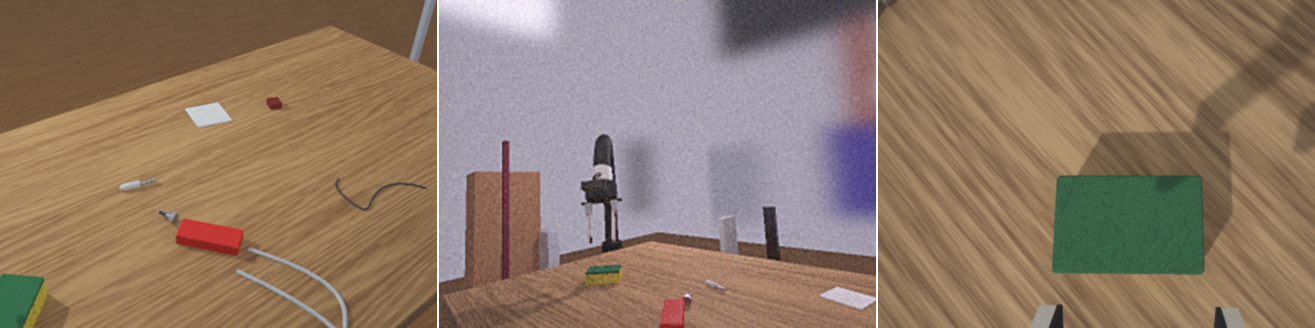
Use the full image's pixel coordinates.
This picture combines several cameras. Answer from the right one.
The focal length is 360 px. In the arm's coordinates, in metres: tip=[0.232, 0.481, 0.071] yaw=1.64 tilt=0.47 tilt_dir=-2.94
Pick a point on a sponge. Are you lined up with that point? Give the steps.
Sponge: pixel (1129, 225)
Where the gripper would land: (1149, 288)
Gap right in the picture: about -0.011 m
Gap up in the picture: about 0.040 m
Picture right, in the arm's axes = (cos(yaw), sin(yaw)) = (cos(1.64), sin(1.64)) = (-0.069, 0.998)
Picture up, in the arm's axes = (-sin(yaw), cos(yaw)) = (-0.998, -0.069)
Move = gap right * picture right + gap up * picture up = -0.011 * (-0.069, 0.998) + 0.040 * (-0.998, -0.069) = (-0.039, -0.014) m
Target = tip + move = (0.232, 0.481) + (-0.039, -0.014) = (0.193, 0.467) m
Distance to move = sqrt((-0.039)^2 + (-0.014)^2) = 0.041 m
Lined up (within 0.02 m)? 0.041 >= 0.02, so no
